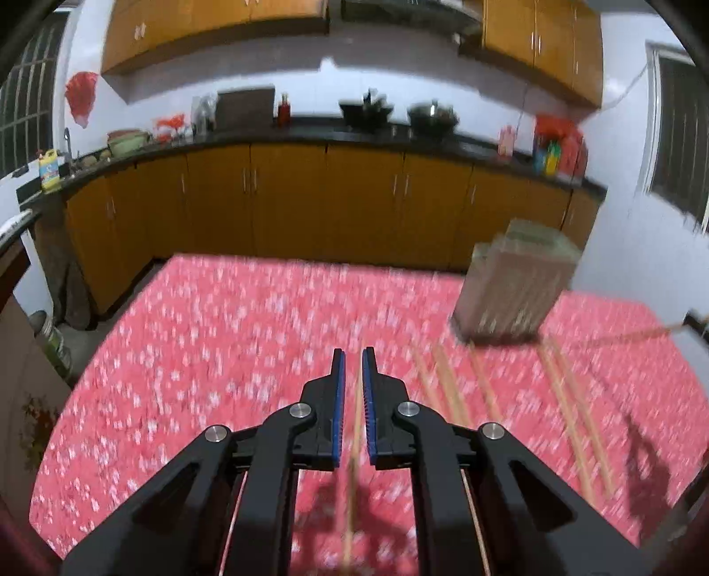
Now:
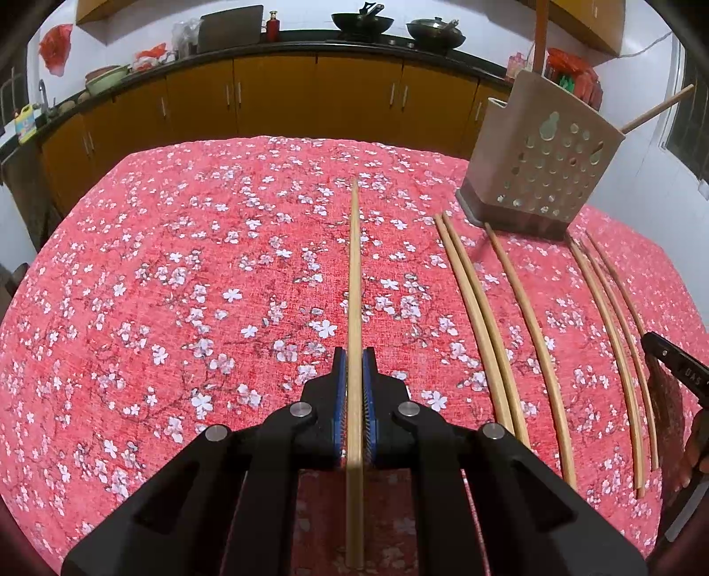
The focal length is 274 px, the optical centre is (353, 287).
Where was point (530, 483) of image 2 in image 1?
on the gripper
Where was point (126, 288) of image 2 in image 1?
[217, 399]
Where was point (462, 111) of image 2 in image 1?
[459, 197]
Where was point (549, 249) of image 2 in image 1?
[518, 355]
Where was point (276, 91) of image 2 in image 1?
[289, 181]
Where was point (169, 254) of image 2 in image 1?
[247, 376]
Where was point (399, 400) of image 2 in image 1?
on the gripper
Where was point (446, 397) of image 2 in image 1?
hidden
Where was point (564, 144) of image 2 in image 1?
[527, 284]
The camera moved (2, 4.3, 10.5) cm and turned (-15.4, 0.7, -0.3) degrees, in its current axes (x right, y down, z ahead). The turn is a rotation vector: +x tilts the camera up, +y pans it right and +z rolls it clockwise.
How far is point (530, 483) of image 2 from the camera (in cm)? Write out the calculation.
Same point in image 1: it moves with the camera, so can't triangulate
Depth by eye ≈ 4.3 cm
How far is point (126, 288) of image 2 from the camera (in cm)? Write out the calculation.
Same point in image 1: (217, 399)
Lens distortion: too large to triangulate
Depth by eye ≈ 13.9 cm
